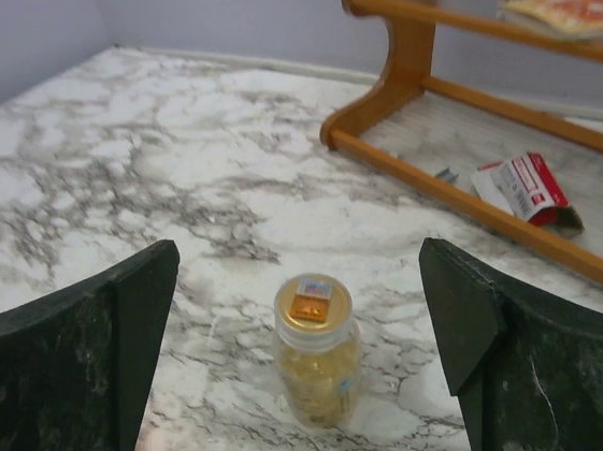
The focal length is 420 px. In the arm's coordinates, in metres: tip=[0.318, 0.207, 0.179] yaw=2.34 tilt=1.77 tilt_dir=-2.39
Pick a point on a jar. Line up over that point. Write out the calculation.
Jar: pixel (317, 344)
Where the gripper would land: (321, 404)
Error right in the picture ≈ 0.002 m
Error up in the picture ≈ 0.009 m
Picture right, in the arm's axes = (cos(yaw), sin(yaw)) = (cos(2.34), sin(2.34)) = (-0.696, 0.718)
Picture up, in the arm's axes = (-sin(yaw), cos(yaw)) = (-0.718, -0.696)
Move = error right * picture right + error up * picture up = 0.002 * (-0.696, 0.718) + 0.009 * (-0.718, -0.696) = (-0.008, -0.005) m
New position = tip + move = (0.318, 0.207) + (-0.008, -0.005) = (0.310, 0.202) m
Distance to move = sqrt((-0.008)^2 + (-0.005)^2) = 0.009 m
Already lined up (within 0.02 m)? 0.009 < 0.02, so yes
